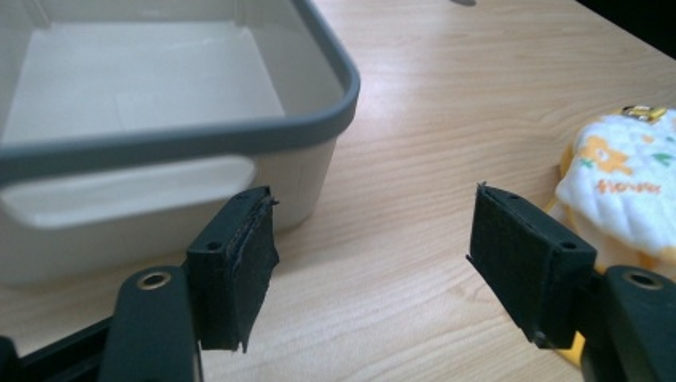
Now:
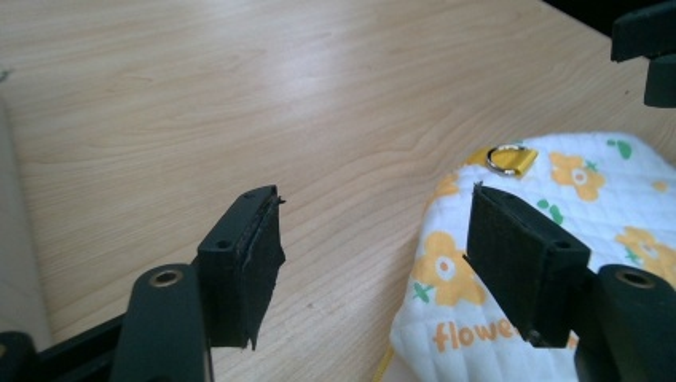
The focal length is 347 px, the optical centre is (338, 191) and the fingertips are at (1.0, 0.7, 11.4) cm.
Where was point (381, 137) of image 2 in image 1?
[512, 110]
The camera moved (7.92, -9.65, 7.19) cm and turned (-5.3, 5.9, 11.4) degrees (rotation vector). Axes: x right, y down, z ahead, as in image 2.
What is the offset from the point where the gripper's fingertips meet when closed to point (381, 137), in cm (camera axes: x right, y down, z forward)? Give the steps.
Same point in image 1: (512, 110)
Lens distortion: small
With the camera's turn undone = (512, 110) rotated by (5.3, -5.9, -11.4) degrees = (452, 50)
Parallax in y = 50 - 137 = -87 px
Pixels from centre = 50 - 191 = -141 px
Depth = (focal length * move down - pixels from centre * move ahead) / parallax = (347 * (-9.65) - (-141) * 7.19) / (-87) = (-3348.55 - (-1013.79)) / (-87) = -2334.76 / (-87) = 26.8 cm
Right of the camera = (x - centre x) * depth / focal length = (381 - 338) * 26.8 / 347 = 3.3 cm
Down from the camera = (y - centre y) * depth / focal length = (137 - 191) * 26.8 / 347 = -4.2 cm
Offset = (right, down, depth) - fingertips = (3.3, -4.2, 26.8) - (1.0, 0.7, 11.4) = (2.3, -4.9, 15.4) cm
Between the fingers? no
